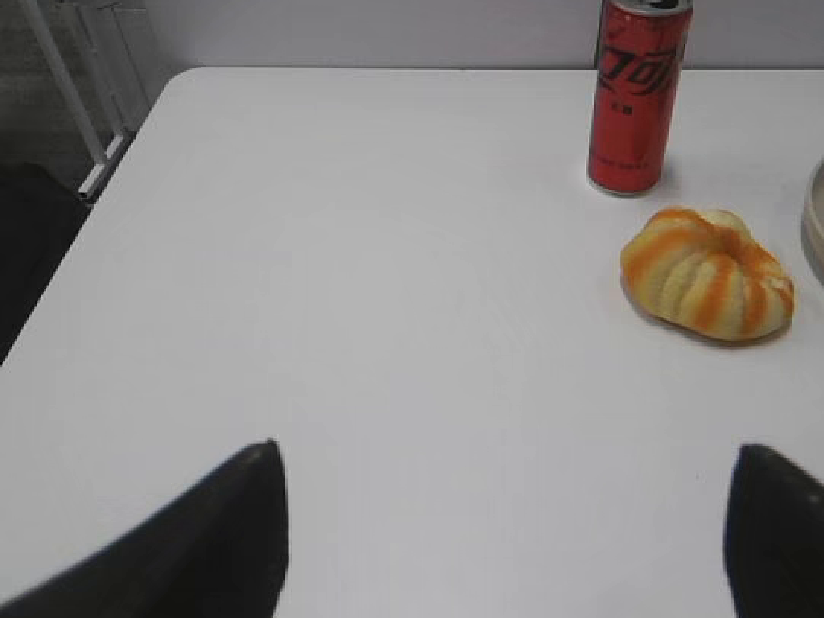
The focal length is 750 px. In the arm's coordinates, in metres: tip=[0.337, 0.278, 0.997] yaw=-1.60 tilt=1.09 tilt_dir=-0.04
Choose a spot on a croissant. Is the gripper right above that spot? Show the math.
Croissant: pixel (695, 270)
Where the gripper would land: below the picture
Offset right in the picture ≈ 0.122 m
Offset up in the picture ≈ 0.258 m
Picture right, in the arm's axes = (cos(yaw), sin(yaw)) = (cos(-1.60), sin(-1.60)) = (-0.029, -1.000)
Picture up, in the arm's axes = (-sin(yaw), cos(yaw)) = (1.000, -0.029)
Move = offset right · picture right + offset up · picture up = 0.122 · (-0.029, -1.000) + 0.258 · (1.000, -0.029) = (0.254, -0.129) m
Target = tip + move = (0.337, 0.278) + (0.254, -0.129) = (0.591, 0.149) m
Length of the move = √(0.254² + (-0.129)²) = 0.285 m
Lined up (within 0.02 m)? 0.285 ≥ 0.02, so no
